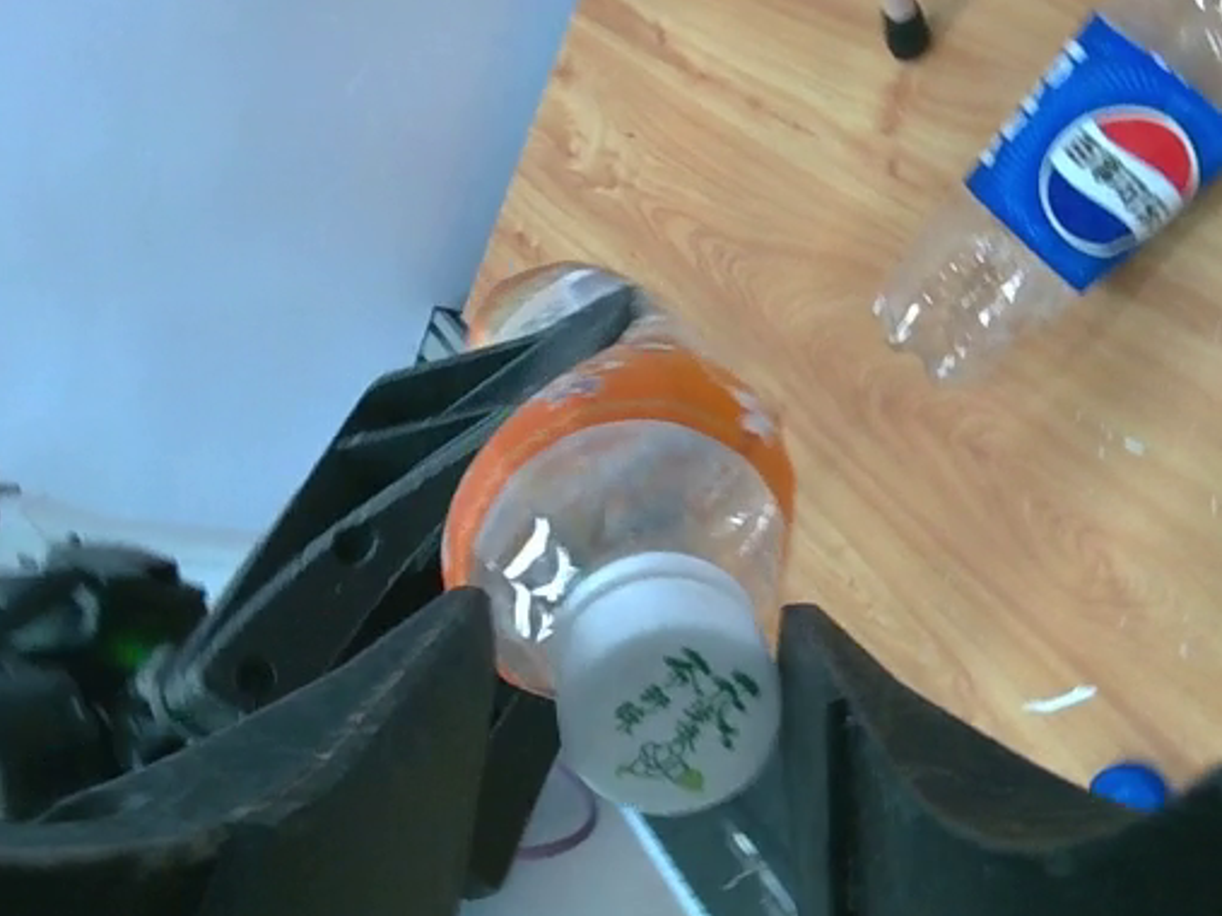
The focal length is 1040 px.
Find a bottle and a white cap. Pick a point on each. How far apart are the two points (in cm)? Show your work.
Bottle: at (1182, 66), depth ≈ 36.3 cm
White cap: at (656, 652), depth ≈ 13.3 cm
Difference across the image ≈ 25.0 cm
Depth difference = 36.3 − 13.3 = 23.0 cm
Straight-line distance = √(difference across the image² + depth difference²) = √(25.0² + 23.0²) = 34.0 cm
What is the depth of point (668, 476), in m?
0.16
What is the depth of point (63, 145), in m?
0.64
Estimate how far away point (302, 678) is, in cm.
20.2
